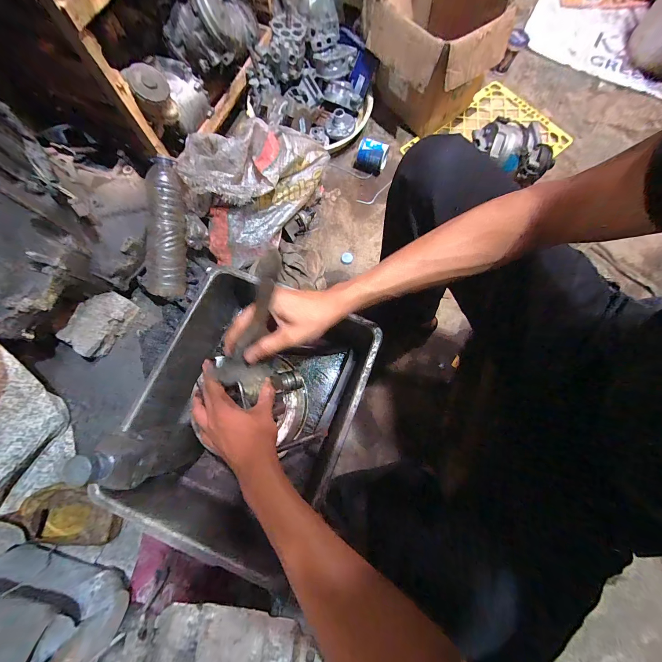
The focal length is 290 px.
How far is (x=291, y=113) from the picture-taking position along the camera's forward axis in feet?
2.57

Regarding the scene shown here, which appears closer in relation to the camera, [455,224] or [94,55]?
[455,224]

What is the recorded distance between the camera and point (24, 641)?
17.99 inches

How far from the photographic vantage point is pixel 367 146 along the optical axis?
81.5 cm

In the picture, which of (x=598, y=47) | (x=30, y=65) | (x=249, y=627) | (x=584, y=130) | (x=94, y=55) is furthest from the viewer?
(x=598, y=47)

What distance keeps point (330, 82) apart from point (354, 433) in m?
0.94

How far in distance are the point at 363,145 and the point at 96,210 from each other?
68.1 centimetres

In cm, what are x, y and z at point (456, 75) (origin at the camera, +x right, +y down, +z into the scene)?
(30.2, -61.1, 69.9)

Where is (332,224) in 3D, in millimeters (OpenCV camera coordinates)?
(3, -305, 839)

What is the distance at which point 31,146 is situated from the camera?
0.50 metres

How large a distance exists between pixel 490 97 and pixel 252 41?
2.343 feet

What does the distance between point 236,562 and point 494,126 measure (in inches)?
39.66

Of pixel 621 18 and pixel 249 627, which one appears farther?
pixel 621 18

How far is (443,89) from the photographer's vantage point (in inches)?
29.21

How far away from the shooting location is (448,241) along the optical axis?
305 millimetres

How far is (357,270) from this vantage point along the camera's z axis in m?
0.80

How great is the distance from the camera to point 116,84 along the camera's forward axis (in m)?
0.55

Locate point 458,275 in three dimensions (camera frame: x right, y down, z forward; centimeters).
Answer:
(13.8, -6.0, 31.7)

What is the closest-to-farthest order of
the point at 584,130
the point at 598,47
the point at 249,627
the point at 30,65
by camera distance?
the point at 249,627 → the point at 30,65 → the point at 584,130 → the point at 598,47

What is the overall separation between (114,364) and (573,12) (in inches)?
71.49

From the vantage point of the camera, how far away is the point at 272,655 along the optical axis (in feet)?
0.92

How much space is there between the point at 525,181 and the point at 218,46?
2.664 ft

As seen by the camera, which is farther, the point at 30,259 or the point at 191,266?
the point at 191,266
